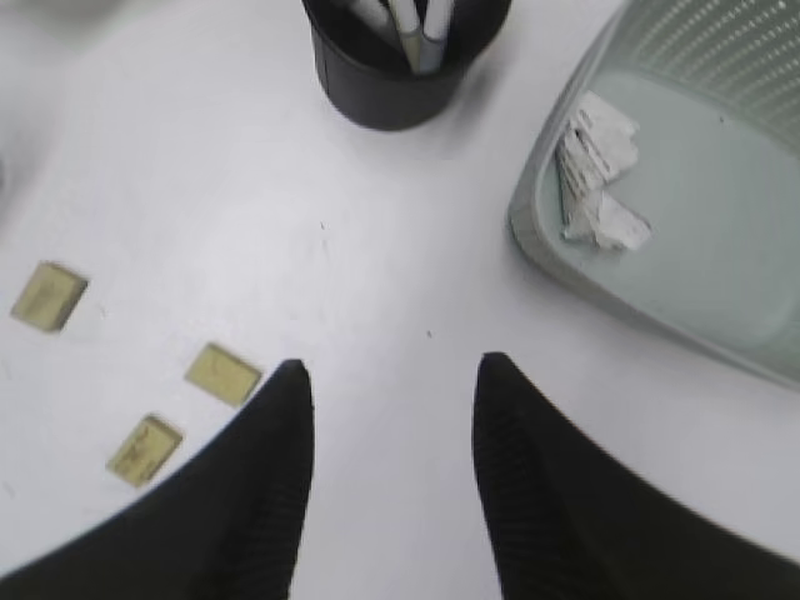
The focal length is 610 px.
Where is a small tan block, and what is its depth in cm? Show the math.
Pixel: (220, 374)
Opposite edges: (213, 394), (235, 356)
Apparent size = √((235 − 213)² + (394 − 356)²) = 44 px
Physical size ≈ 2.2 cm
Distance = focal length × physical size ÷ apparent size = 610 × 2.2 ÷ 44 = 30.5 cm
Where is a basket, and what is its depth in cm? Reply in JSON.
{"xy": [704, 71], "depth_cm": 32.3}
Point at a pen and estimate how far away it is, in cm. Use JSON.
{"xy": [431, 53], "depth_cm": 27.4}
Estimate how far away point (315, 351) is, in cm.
32.8
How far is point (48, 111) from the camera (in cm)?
31.1
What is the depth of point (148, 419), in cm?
31.8
